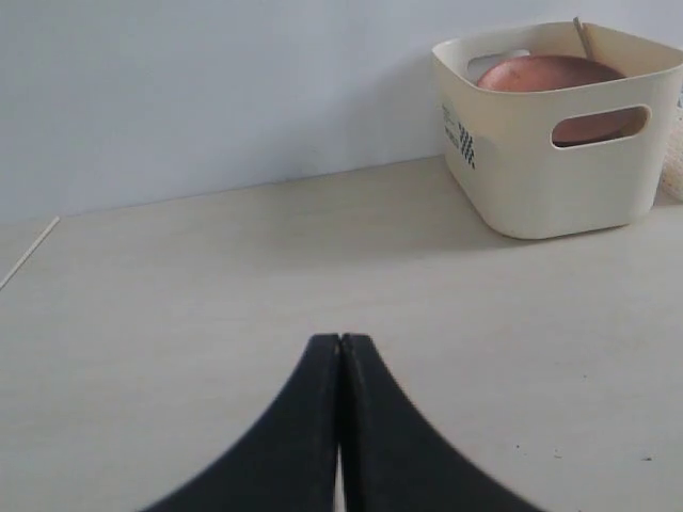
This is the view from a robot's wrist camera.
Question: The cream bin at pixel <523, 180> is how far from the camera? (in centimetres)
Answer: 44.7 cm.

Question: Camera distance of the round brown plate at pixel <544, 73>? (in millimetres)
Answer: 545 mm.

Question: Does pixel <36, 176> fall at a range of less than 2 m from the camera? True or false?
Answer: True.

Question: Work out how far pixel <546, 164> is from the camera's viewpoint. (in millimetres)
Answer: 433 mm.

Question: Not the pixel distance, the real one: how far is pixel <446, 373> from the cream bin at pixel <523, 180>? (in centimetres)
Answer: 18.4 cm.

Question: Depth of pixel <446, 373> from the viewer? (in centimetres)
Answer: 36.1 cm.

